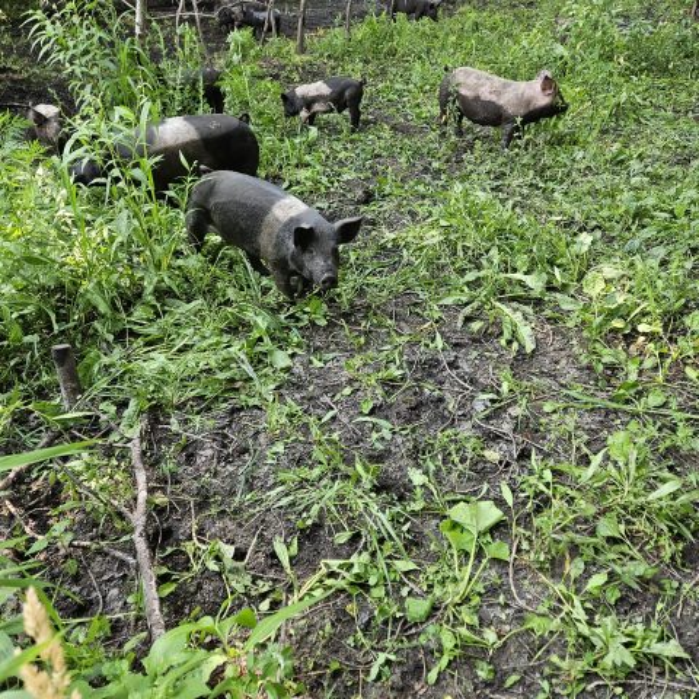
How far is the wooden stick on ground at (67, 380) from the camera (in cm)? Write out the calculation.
Edge pixels: (56, 344), (72, 408)
Real span ≈ 28.9 cm
Span in pixels = √((72 - 56)² + (408 - 344)²) = 66 px
Focal length ≈ 640 px
Distance = focal length × real span / span in pixels = 640 × 28.9 / 66 = 280.2 cm
